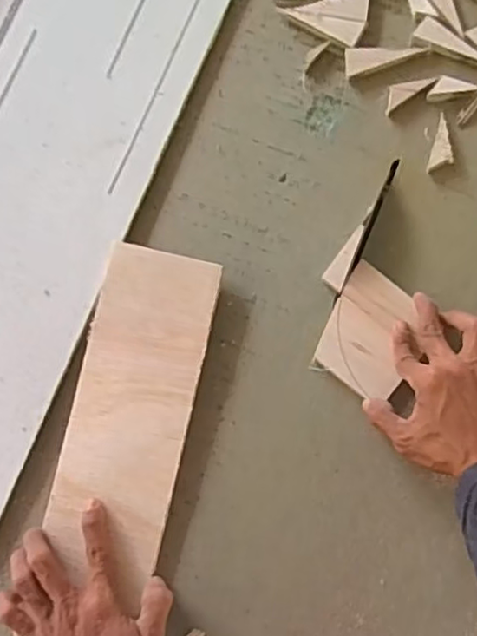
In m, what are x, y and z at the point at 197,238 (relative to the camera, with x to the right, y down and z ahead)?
(-0.033, -0.067, 0.620)

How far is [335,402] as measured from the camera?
1.843 ft

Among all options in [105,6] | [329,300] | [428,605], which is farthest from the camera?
[105,6]

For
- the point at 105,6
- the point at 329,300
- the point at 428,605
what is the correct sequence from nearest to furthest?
1. the point at 428,605
2. the point at 329,300
3. the point at 105,6

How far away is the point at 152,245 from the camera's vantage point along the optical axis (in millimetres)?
620

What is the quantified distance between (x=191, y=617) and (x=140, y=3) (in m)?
0.561

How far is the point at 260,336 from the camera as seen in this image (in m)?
0.587

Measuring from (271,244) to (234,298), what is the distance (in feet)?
0.202

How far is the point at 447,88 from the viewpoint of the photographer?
62.7 centimetres

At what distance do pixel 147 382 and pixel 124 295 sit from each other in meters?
0.078

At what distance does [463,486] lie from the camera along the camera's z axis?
18.01 inches

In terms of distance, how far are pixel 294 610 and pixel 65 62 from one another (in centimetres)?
53.4

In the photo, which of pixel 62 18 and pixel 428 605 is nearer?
pixel 428 605

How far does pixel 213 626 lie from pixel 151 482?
137mm

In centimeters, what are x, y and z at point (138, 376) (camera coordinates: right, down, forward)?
(-8.6, 5.5, 57.7)

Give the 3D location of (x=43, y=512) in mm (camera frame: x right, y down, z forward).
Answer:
(-168, 172, 560)

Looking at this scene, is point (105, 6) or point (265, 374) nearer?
point (265, 374)

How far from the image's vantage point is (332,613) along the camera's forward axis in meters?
0.508

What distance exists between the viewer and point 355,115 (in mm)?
638

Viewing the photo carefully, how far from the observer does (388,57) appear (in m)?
0.648

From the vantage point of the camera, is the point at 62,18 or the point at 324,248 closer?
the point at 324,248

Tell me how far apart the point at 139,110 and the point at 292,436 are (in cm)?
32.8

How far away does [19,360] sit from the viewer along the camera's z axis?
0.593 metres
